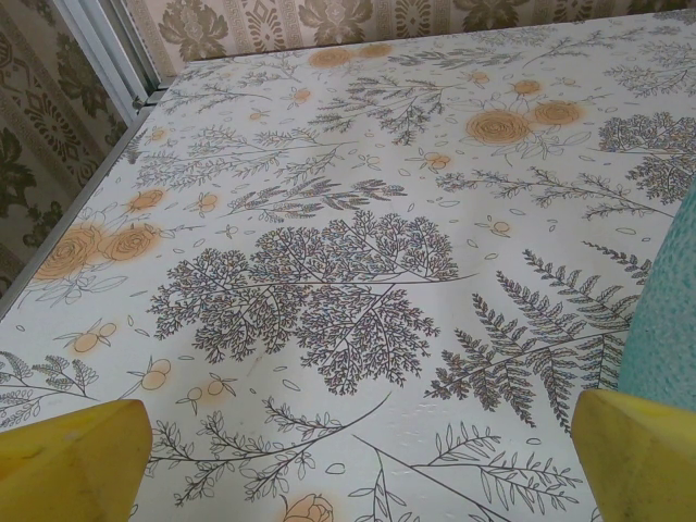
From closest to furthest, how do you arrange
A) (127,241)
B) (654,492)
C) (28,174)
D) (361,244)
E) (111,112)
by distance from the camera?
(654,492), (361,244), (127,241), (28,174), (111,112)

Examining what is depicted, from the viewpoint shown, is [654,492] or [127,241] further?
[127,241]

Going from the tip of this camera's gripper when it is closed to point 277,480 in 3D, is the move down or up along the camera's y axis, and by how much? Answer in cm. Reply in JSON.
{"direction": "down", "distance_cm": 4.5}

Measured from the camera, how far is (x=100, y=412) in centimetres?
8.3

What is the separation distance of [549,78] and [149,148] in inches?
11.97

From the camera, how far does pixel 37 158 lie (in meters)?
0.341

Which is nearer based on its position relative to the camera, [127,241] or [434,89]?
[127,241]

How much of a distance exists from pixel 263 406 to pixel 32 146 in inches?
12.40

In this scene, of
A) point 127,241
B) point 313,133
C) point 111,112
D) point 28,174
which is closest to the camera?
point 127,241

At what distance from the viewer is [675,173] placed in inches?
9.00

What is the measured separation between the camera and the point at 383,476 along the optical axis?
14.9 cm

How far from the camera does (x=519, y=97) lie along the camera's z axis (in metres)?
0.299

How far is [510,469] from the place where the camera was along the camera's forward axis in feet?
0.477

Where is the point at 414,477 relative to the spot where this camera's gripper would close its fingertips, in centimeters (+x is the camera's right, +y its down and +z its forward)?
(2.0, 4.2, 5.4)

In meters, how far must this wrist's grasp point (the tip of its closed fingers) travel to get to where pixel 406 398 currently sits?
0.078

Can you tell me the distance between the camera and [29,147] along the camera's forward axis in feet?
1.099

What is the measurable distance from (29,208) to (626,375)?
40.6 centimetres

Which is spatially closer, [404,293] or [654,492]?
[654,492]

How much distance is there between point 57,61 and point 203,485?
0.387 metres

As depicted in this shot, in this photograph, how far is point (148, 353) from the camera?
197 millimetres

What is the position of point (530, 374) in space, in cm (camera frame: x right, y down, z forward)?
(7.0, 4.5, 16.7)

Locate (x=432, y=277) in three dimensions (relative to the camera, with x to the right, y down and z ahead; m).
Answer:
(0.039, 0.008, 0.204)

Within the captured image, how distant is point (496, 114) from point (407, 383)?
0.205 metres

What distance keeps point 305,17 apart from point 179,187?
227mm

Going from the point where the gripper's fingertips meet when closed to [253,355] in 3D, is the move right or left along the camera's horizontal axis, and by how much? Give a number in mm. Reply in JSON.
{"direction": "left", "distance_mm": 46}

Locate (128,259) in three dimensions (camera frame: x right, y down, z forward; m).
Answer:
(-0.128, -0.001, 0.242)

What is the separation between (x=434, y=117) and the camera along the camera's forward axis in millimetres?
295
